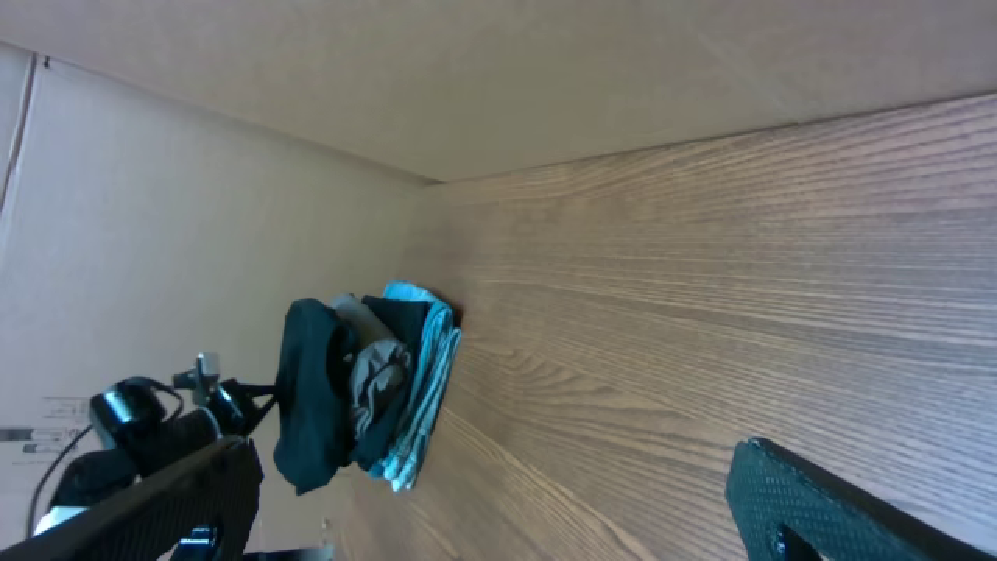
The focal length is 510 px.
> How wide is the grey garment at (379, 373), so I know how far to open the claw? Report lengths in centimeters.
Somewhere near 7.1 cm.
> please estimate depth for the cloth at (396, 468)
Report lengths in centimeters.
About 79.0 cm from the camera.
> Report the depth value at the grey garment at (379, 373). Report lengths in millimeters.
The grey garment at (379, 373) sits about 740 mm away.
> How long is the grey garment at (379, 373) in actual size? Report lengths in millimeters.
Approximately 117 mm.
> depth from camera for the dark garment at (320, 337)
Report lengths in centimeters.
Approximately 71.8 cm.
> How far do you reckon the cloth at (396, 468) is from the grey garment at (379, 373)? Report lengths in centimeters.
Roughly 16.7 cm.
